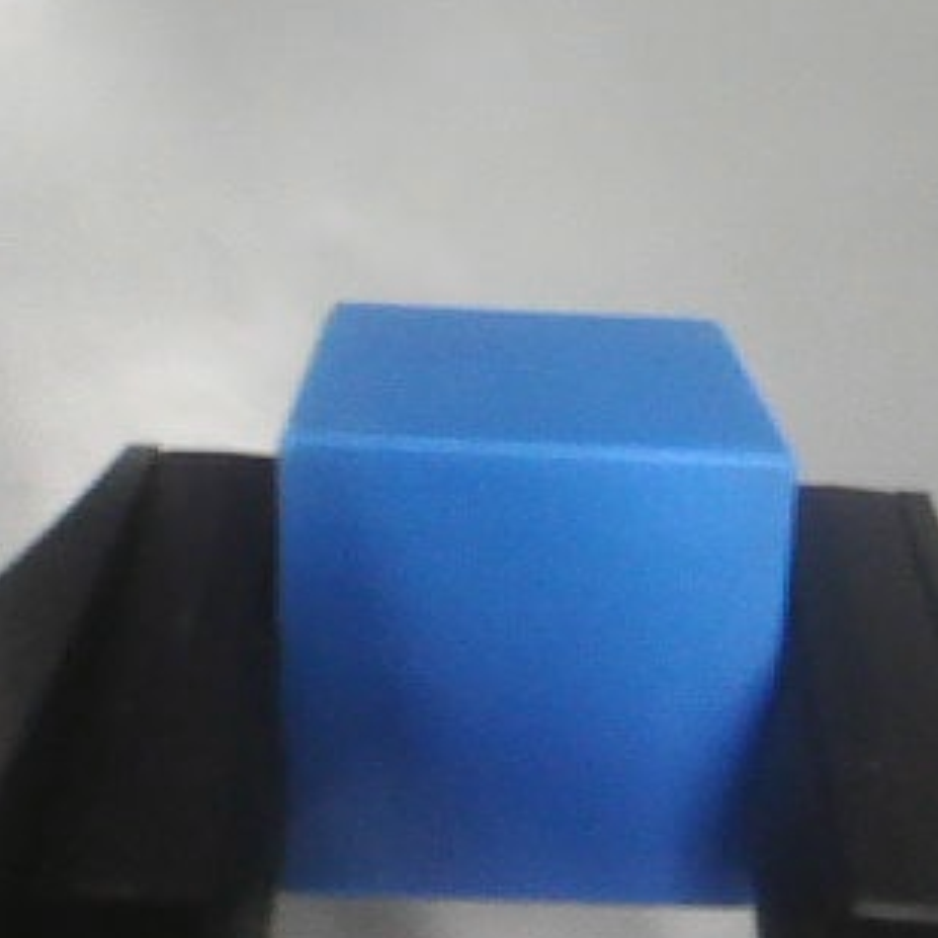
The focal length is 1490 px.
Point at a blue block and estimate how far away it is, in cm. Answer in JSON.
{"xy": [538, 505], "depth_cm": 9.7}
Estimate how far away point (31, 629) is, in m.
0.087
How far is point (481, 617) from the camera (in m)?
0.099
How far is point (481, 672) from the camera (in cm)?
10.0
